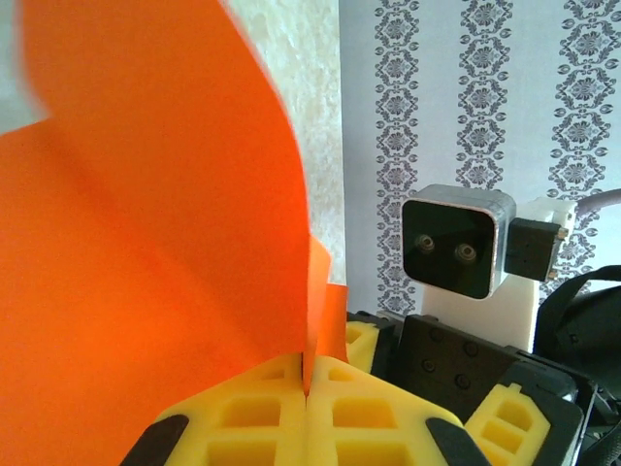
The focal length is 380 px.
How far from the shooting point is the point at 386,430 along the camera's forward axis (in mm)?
60

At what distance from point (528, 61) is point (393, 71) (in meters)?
0.198

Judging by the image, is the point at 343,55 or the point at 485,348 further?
the point at 343,55

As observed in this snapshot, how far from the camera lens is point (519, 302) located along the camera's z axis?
157 mm

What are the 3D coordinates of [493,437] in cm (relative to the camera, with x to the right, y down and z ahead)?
(5.9, 6.3, 11.8)

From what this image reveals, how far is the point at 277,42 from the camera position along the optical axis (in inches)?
15.44

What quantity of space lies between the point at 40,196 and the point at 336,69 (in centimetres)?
50.0

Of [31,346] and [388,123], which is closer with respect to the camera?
[31,346]

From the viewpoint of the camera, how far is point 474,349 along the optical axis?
161mm

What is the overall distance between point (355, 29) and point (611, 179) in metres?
0.456

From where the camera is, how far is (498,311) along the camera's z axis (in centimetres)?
16.5

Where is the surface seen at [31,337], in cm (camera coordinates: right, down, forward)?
(-10.4, 3.9, 14.4)

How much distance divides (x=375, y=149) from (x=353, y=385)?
0.630 m

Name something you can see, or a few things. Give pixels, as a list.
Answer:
- half-folded orange paper (147, 244)

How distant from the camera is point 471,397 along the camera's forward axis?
16.2 centimetres

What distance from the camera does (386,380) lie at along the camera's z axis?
0.189 metres

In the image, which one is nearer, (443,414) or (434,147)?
(443,414)

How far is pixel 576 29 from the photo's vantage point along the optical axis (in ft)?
1.738
